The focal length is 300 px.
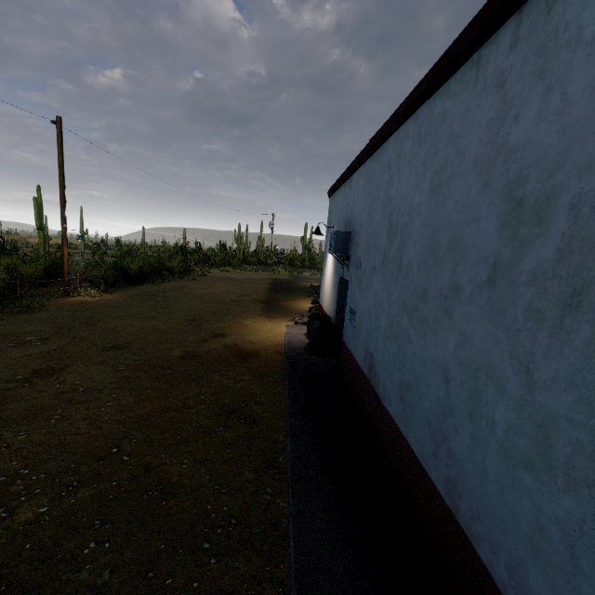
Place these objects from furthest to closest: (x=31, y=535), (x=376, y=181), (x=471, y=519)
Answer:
(x=376, y=181) > (x=31, y=535) > (x=471, y=519)

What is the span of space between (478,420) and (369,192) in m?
4.67

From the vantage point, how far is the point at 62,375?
19.3 ft

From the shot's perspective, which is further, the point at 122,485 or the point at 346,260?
the point at 346,260

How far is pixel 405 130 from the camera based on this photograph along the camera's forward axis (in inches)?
168

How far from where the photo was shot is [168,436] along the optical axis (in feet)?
14.5

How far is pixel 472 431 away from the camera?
2.38 meters

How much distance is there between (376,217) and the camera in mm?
5285

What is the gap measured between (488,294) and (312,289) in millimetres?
18177

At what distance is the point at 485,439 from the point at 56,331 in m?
10.4

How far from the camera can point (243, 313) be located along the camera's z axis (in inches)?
475

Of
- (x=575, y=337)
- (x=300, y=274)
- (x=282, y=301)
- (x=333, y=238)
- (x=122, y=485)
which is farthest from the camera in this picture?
(x=300, y=274)

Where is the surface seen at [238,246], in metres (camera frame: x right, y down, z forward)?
(-10.99, -9.44, 55.41)

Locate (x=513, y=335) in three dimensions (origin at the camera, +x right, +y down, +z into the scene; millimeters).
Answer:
(1486, 259, 2045)

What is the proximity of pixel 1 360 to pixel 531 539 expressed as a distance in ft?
29.8

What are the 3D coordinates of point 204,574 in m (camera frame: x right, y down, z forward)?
(-0.83, 2.46, 2.65)

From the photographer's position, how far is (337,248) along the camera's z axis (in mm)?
7059

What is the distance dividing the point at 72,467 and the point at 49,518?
73cm

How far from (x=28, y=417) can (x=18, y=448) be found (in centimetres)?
81

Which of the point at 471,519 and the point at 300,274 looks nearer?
the point at 471,519

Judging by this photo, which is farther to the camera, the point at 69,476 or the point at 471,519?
the point at 69,476

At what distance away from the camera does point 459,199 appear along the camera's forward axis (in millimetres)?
2807

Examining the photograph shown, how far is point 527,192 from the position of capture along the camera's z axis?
202 centimetres
